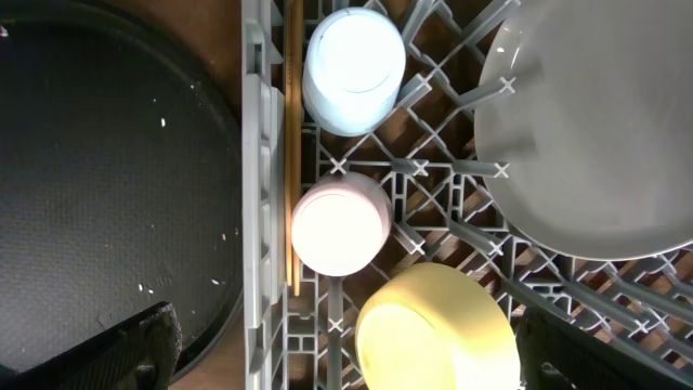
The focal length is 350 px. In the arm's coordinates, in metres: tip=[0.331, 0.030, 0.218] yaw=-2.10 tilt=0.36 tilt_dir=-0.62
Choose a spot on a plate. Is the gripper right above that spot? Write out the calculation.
Plate: pixel (590, 129)
Spot straight below the gripper: (337, 238)
Offset right in the picture ~ 0.162 m
Offset up in the picture ~ 0.068 m
Picture right, in the arm's axes = (cos(yaw), sin(yaw)) = (cos(-2.10), sin(-2.10)) = (-0.505, -0.863)
Picture up, in the arm's axes = (-sin(yaw), cos(yaw)) = (0.863, -0.505)
Move = offset right * picture right + offset up * picture up = 0.162 * (-0.505, -0.863) + 0.068 * (0.863, -0.505) = (-0.023, -0.174) m
New position = tip + move = (0.331, 0.030) + (-0.023, -0.174) = (0.308, -0.144) m
Distance to move = sqrt((-0.023)**2 + (-0.174)**2) = 0.176 m
Lined up (within 0.02 m)? 0.176 >= 0.02, so no
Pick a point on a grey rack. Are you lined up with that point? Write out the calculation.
Grey rack: pixel (255, 163)
Spot straight below the gripper: (337, 238)
Offset right in the picture ~ -0.051 m
Offset up in the picture ~ 0.044 m
Picture right, in the arm's axes = (cos(yaw), sin(yaw)) = (cos(-2.10), sin(-2.10)) = (-0.505, -0.863)
Picture up, in the arm's axes = (-sin(yaw), cos(yaw)) = (0.863, -0.505)
Move = offset right * picture right + offset up * picture up = -0.051 * (-0.505, -0.863) + 0.044 * (0.863, -0.505) = (0.064, 0.022) m
New position = tip + move = (0.331, 0.030) + (0.064, 0.022) = (0.395, 0.052) m
Distance to move = sqrt(0.064**2 + 0.022**2) = 0.068 m
Lined up (within 0.02 m)? 0.068 >= 0.02, so no
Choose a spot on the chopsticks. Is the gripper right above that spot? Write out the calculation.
Chopsticks: pixel (292, 141)
Spot straight below the gripper: (337, 238)
Offset right in the picture ~ -0.036 m
Offset up in the picture ~ 0.064 m
Picture right, in the arm's axes = (cos(yaw), sin(yaw)) = (cos(-2.10), sin(-2.10)) = (-0.505, -0.863)
Picture up, in the arm's axes = (-sin(yaw), cos(yaw)) = (0.863, -0.505)
Move = offset right * picture right + offset up * picture up = -0.036 * (-0.505, -0.863) + 0.064 * (0.863, -0.505) = (0.073, -0.001) m
New position = tip + move = (0.331, 0.030) + (0.073, -0.001) = (0.404, 0.029) m
Distance to move = sqrt(0.073**2 + (-0.001)**2) = 0.073 m
Lined up (within 0.02 m)? 0.073 >= 0.02, so no
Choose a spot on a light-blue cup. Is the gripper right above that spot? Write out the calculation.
Light-blue cup: pixel (352, 70)
Spot straight below the gripper: (337, 238)
Offset right in the picture ~ 0.008 m
Offset up in the picture ~ 0.097 m
Picture right, in the arm's axes = (cos(yaw), sin(yaw)) = (cos(-2.10), sin(-2.10)) = (-0.505, -0.863)
Picture up, in the arm's axes = (-sin(yaw), cos(yaw)) = (0.863, -0.505)
Move = offset right * picture right + offset up * picture up = 0.008 * (-0.505, -0.863) + 0.097 * (0.863, -0.505) = (0.080, -0.056) m
New position = tip + move = (0.331, 0.030) + (0.080, -0.056) = (0.411, -0.026) m
Distance to move = sqrt(0.080**2 + (-0.056)**2) = 0.098 m
Lined up (within 0.02 m)? 0.098 >= 0.02, so no
